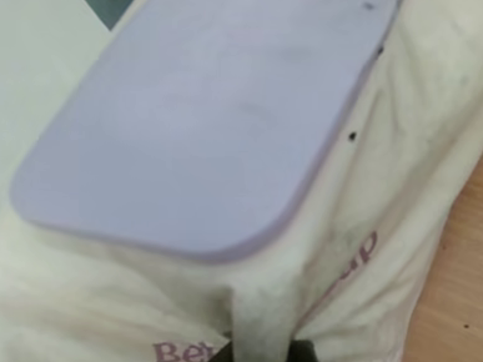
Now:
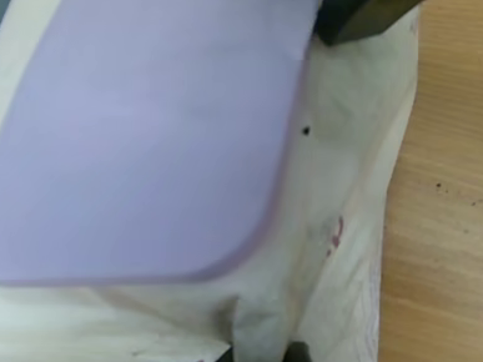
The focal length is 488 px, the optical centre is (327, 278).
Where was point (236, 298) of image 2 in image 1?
moved
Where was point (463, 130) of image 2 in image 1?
out of view
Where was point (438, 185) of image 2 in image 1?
out of view
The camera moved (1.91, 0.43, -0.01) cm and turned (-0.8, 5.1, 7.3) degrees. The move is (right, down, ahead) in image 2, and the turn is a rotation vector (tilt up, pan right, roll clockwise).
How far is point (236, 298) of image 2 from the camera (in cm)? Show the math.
Match in image 1: it moved, so can't triangulate
Depth by eye: about 10.4 cm
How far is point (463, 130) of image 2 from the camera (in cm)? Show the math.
Match in image 1: out of view, so can't triangulate
Depth by eye: about 18.8 cm
